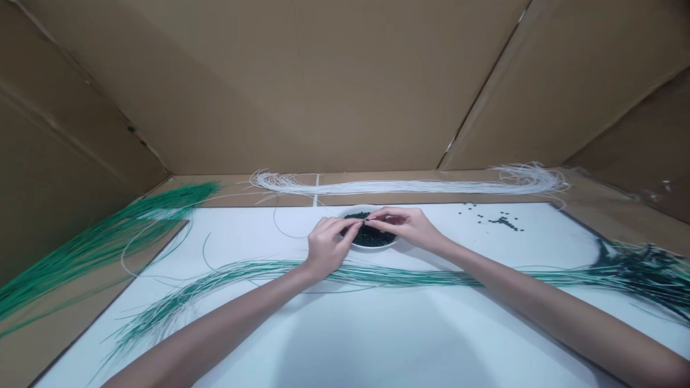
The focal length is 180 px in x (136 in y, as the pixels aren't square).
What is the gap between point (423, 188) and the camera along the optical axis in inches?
18.55

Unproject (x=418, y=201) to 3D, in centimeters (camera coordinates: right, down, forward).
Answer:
(16.9, 2.2, 44.0)

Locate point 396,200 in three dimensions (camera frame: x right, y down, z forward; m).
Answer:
(0.119, 0.021, 0.444)

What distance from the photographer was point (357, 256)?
0.310 metres

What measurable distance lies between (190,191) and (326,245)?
0.430 metres

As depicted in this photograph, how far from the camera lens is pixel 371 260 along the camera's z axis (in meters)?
0.304

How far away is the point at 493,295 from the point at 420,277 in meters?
0.084

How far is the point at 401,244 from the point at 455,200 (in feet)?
0.684

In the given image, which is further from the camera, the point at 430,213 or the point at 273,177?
the point at 273,177

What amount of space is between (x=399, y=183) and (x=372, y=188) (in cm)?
7.2

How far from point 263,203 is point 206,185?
0.201 metres

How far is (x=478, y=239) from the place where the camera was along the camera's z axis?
0.346 m

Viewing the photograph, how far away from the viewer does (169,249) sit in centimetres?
30.6

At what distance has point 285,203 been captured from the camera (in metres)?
0.418

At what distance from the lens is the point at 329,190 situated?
45.7 centimetres

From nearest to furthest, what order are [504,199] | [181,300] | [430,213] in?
[181,300] < [430,213] < [504,199]

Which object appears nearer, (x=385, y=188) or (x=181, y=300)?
(x=181, y=300)

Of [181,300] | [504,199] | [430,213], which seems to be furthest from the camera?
[504,199]

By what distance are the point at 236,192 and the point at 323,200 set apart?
0.227 meters

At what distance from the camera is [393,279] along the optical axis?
276 millimetres

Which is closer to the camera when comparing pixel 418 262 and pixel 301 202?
pixel 418 262

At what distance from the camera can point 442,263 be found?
30.5cm

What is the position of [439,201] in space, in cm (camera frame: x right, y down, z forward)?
(21.3, 2.3, 43.6)
